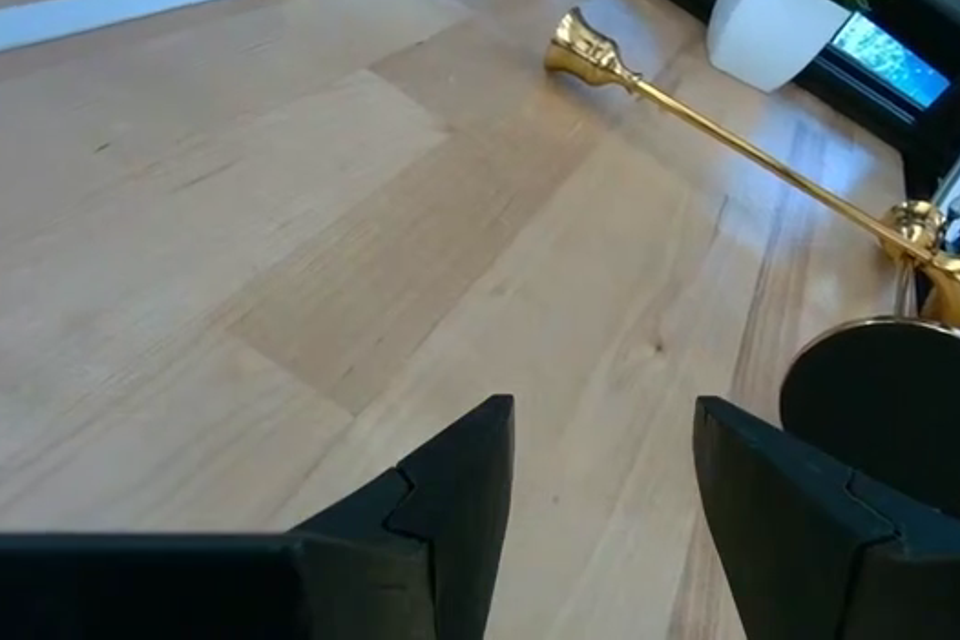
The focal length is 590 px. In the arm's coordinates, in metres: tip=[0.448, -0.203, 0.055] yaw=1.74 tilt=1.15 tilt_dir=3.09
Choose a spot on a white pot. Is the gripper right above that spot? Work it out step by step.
White pot: at (774, 22)
Where the gripper would land: (491, 531)
Offset right in the picture ≈ 0.143 m
Offset up in the picture ≈ 0.334 m
Picture right, in the arm's axes = (cos(yaw), sin(yaw)) = (cos(1.74), sin(1.74)) = (-0.168, 0.986)
Picture up, in the arm's axes = (-sin(yaw), cos(yaw)) = (-0.986, -0.168)
Move = offset right × picture right + offset up × picture up = 0.143 × (-0.168, 0.986) + 0.334 × (-0.986, -0.168) = (-0.353, 0.085) m
Target = tip + move = (0.448, -0.203) + (-0.353, 0.085) = (0.095, -0.118) m
Distance to move = √((-0.353)² + 0.085²) = 0.363 m
Lined up (within 0.02 m)? 0.363 ≥ 0.02, so no
